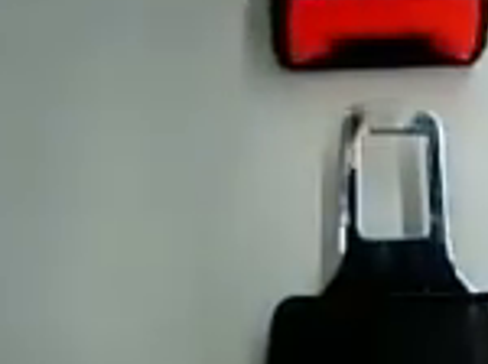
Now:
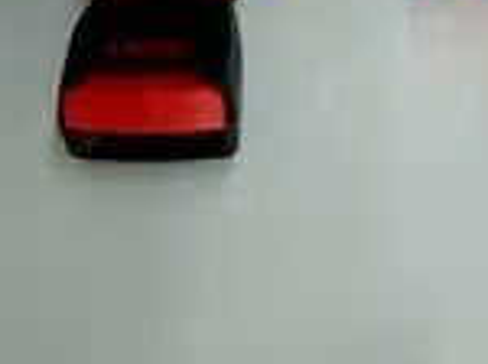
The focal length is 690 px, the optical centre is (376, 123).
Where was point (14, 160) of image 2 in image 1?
[138, 275]
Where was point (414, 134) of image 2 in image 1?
out of view
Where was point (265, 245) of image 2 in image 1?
out of view
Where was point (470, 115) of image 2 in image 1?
out of view
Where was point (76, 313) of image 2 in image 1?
out of view
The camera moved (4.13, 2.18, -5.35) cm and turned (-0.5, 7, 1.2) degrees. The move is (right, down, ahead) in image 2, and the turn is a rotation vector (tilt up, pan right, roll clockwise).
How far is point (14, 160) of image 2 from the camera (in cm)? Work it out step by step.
In image 1: (138, 275)
Lens distortion: too large to triangulate
Depth by eye ≈ 18.8 cm
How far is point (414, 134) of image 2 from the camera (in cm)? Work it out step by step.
In image 1: out of view, so can't triangulate
Depth by eye ≈ 21.0 cm
